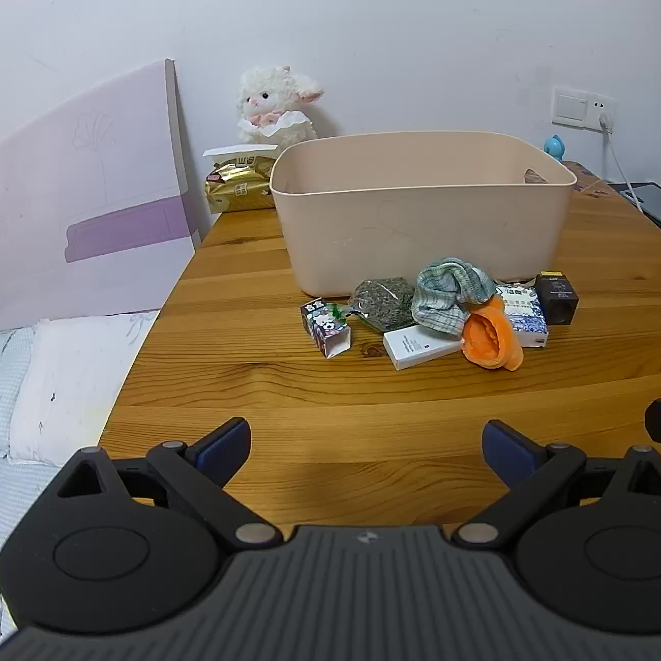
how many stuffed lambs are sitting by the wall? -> there is one stuffed lamb.
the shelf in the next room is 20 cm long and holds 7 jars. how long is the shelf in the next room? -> 20 cm
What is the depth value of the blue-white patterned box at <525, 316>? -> 32.2 cm
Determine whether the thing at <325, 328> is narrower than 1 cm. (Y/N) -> N
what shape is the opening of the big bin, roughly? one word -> rectangular
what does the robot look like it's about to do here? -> it seems to be about to sort the small items on the table, probably into the bin.
